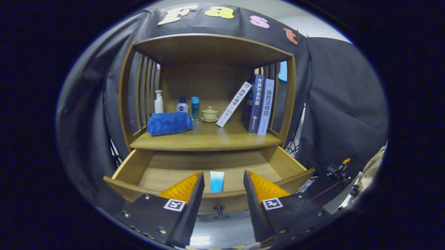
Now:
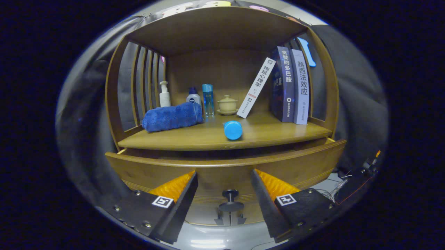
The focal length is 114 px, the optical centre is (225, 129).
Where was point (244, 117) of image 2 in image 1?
[221, 126]
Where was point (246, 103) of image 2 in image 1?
[224, 117]
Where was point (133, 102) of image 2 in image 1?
[138, 110]
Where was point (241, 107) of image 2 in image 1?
[220, 119]
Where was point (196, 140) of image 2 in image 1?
[191, 143]
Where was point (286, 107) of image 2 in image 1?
[252, 122]
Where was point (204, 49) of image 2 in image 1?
[196, 62]
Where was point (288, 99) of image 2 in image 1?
[254, 117]
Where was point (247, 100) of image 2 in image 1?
[225, 114]
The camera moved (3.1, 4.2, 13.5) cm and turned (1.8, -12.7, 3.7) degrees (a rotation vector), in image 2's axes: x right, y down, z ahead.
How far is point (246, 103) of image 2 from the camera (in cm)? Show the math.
Match in image 1: (224, 117)
Lens distortion: too large to triangulate
Depth by eye ≈ 34.4 cm
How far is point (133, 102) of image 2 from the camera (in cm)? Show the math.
Match in image 1: (138, 110)
Lens distortion: too large to triangulate
Depth by eye ≈ 24.4 cm
